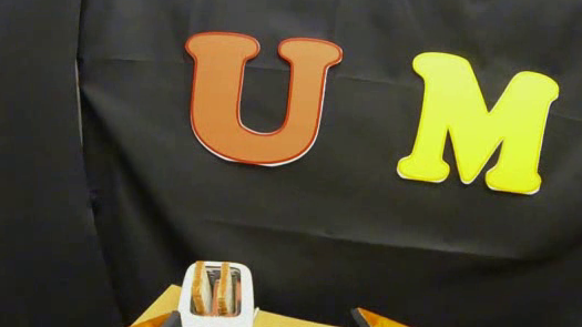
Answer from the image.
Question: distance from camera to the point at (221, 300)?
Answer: 515 millimetres

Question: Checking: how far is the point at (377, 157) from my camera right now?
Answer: 669 millimetres

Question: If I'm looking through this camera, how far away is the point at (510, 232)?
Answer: 654 millimetres

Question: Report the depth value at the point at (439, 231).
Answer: 680 millimetres

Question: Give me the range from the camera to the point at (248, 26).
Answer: 647 millimetres

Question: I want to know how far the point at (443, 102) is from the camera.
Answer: 622 millimetres

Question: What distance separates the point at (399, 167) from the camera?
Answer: 668 millimetres

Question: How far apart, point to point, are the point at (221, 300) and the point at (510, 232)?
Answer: 612 millimetres

